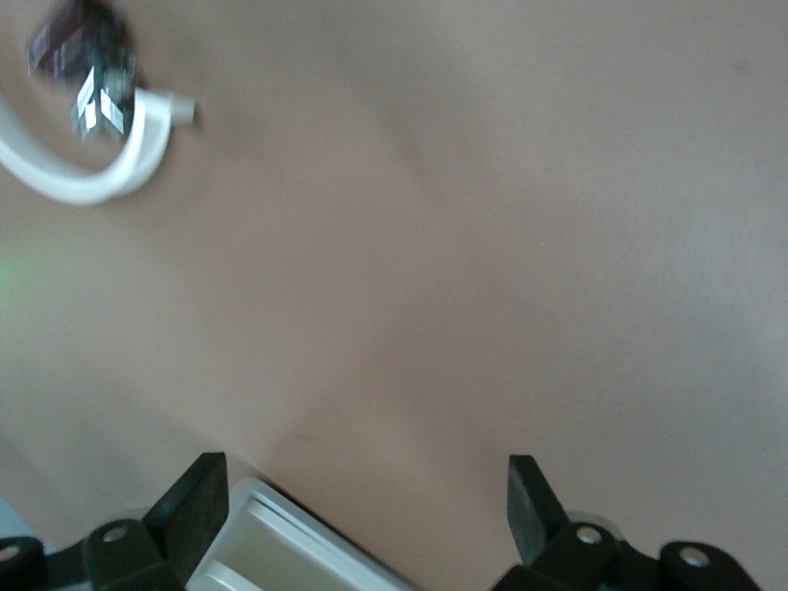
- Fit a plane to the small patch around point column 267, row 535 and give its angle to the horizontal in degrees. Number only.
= 1
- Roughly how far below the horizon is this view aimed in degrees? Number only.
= 60
